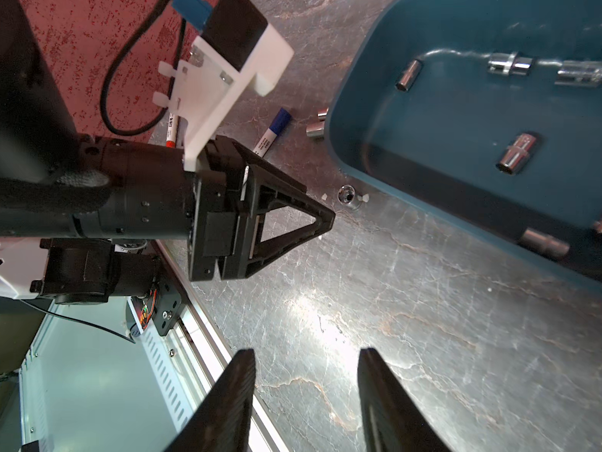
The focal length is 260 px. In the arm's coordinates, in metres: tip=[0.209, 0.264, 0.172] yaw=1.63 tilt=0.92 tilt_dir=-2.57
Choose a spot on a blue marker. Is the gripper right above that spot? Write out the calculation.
Blue marker: pixel (282, 118)
Spot straight below the gripper: (403, 332)
Gap right in the picture: about -0.127 m
Gap up in the picture: about 0.246 m
Picture right, in the arm's axes = (cos(yaw), sin(yaw)) = (cos(1.63), sin(1.63)) = (-0.059, 0.998)
Picture up, in the arm's axes = (-sin(yaw), cos(yaw)) = (-0.998, -0.059)
Move = gap right * picture right + gap up * picture up = -0.127 * (-0.059, 0.998) + 0.246 * (-0.998, -0.059) = (-0.238, -0.141) m
New position = tip + move = (0.209, 0.264) + (-0.238, -0.141) = (-0.029, 0.123) m
Distance to move = sqrt((-0.238)^2 + (-0.141)^2) = 0.277 m
Lined up (within 0.02 m)? 0.277 >= 0.02, so no
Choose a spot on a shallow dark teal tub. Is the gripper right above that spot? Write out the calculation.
Shallow dark teal tub: pixel (422, 142)
Spot straight below the gripper: (403, 332)
Gap right in the picture: about 0.037 m
Gap up in the picture: about 0.161 m
Picture right, in the arm's axes = (cos(yaw), sin(yaw)) = (cos(1.63), sin(1.63)) = (-0.059, 0.998)
Picture up, in the arm's axes = (-sin(yaw), cos(yaw)) = (-0.998, -0.059)
Move = gap right * picture right + gap up * picture up = 0.037 * (-0.059, 0.998) + 0.161 * (-0.998, -0.059) = (-0.163, 0.027) m
New position = tip + move = (0.209, 0.264) + (-0.163, 0.027) = (0.046, 0.291) m
Distance to move = sqrt((-0.163)^2 + 0.027^2) = 0.165 m
Lined up (within 0.02 m)? 0.165 >= 0.02, so no
